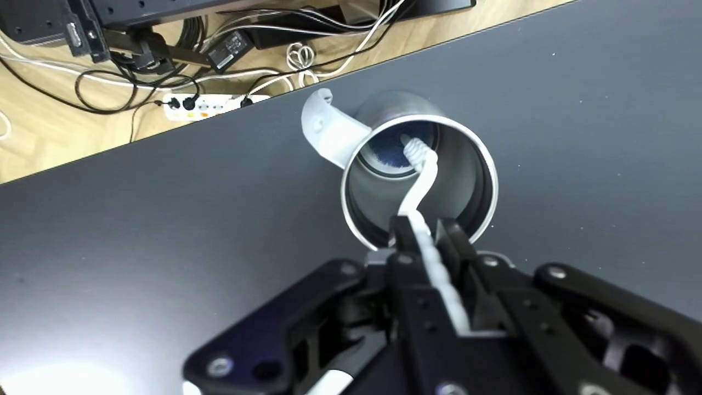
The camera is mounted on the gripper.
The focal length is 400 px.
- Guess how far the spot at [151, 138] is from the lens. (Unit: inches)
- About 17.8in
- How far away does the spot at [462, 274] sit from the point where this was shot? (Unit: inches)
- About 5.4in
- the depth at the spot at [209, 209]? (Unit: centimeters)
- About 47.4cm
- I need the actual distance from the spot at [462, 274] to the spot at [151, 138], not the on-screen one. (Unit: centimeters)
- About 42.3cm
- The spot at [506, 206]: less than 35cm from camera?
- No
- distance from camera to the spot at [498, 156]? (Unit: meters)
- About 0.441m
